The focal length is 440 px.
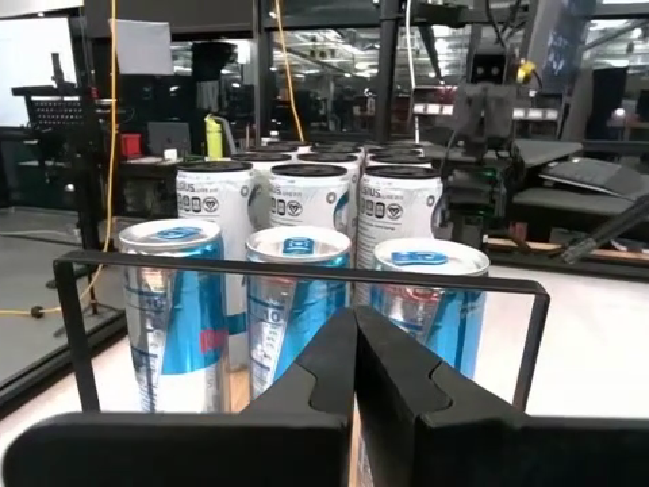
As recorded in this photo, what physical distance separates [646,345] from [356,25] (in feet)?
10.584

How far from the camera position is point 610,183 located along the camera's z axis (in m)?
1.038

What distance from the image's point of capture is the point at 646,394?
401mm

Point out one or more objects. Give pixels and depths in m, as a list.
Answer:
- blue cans [296,311]: 0.196 m

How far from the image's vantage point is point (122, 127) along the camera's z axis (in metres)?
2.824

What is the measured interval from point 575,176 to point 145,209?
349.5 cm

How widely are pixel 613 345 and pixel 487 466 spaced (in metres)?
0.543

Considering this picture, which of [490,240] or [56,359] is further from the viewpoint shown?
[490,240]

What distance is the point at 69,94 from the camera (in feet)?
6.946

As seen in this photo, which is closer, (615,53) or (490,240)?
(490,240)

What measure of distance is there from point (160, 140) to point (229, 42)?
115.6cm

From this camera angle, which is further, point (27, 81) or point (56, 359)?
point (27, 81)

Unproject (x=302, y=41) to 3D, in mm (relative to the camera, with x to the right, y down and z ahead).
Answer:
(-171, -1533, 3316)

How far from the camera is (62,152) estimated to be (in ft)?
7.480

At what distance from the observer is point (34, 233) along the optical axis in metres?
3.591

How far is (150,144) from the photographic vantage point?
268.3 centimetres

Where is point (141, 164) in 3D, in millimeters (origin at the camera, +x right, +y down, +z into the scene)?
(-949, -410, 2228)

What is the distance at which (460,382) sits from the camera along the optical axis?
2.66 inches
